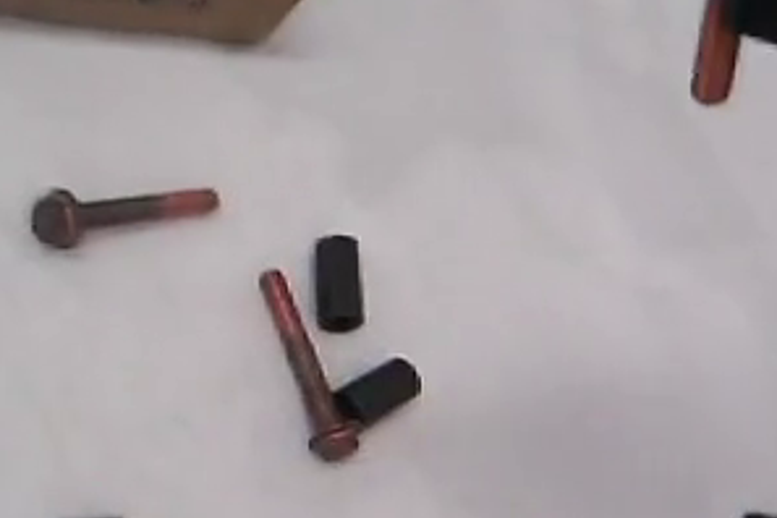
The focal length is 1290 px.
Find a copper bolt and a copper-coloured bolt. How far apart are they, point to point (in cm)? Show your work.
Copper bolt: at (330, 430), depth ≈ 46.6 cm
Copper-coloured bolt: at (64, 218), depth ≈ 43.3 cm
Offset in the image plane ≈ 11.5 cm
Depth offset = 46.6 - 43.3 = 3.3 cm
Straight-line distance = √(offset in the image plane² + depth offset²) = √(11.5² + 3.3²) = 12.0 cm
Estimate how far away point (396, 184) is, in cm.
55.7
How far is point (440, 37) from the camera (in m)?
0.617
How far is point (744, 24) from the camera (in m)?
0.283
